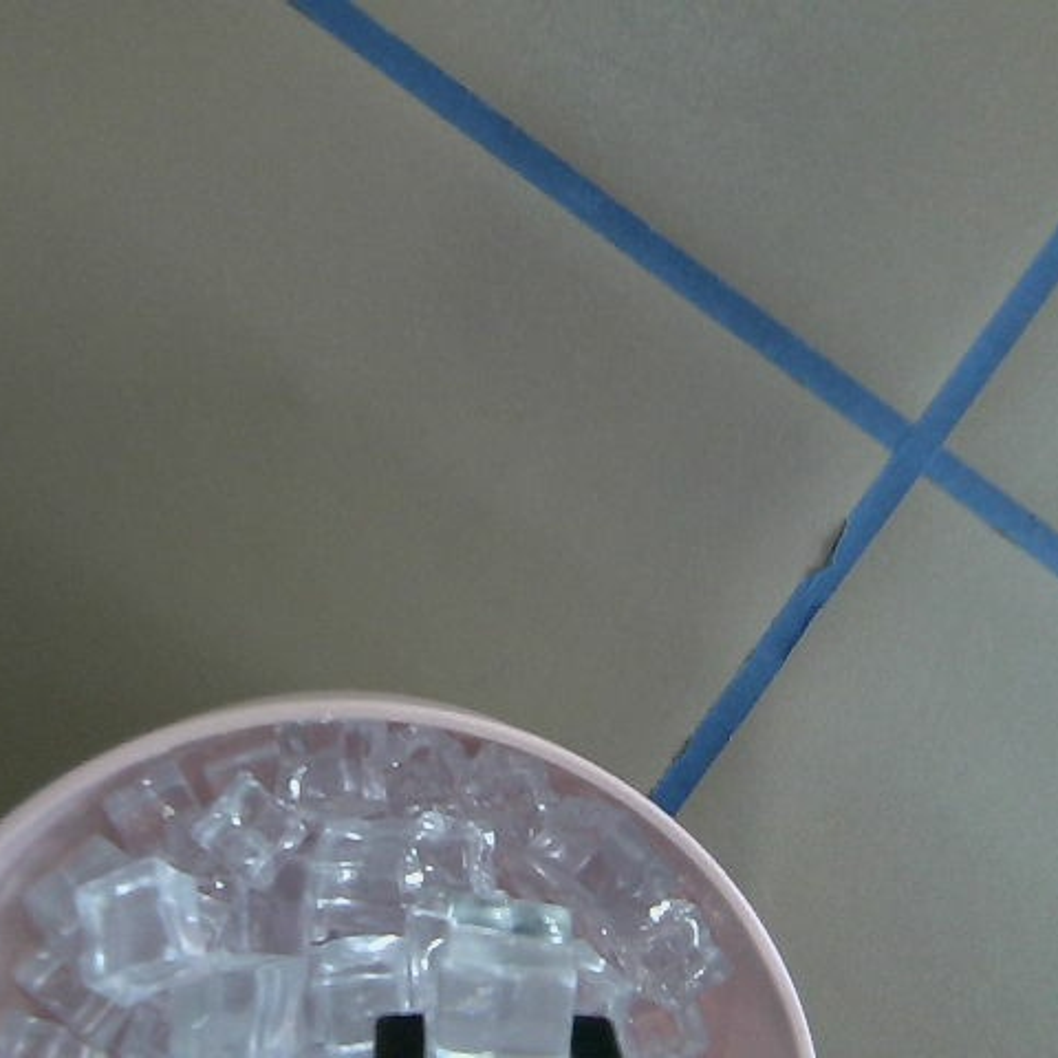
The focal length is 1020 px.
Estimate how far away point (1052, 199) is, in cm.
29.3
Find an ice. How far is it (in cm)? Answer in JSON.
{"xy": [355, 970], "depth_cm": 23.8}
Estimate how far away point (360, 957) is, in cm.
23.9
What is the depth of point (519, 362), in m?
0.289
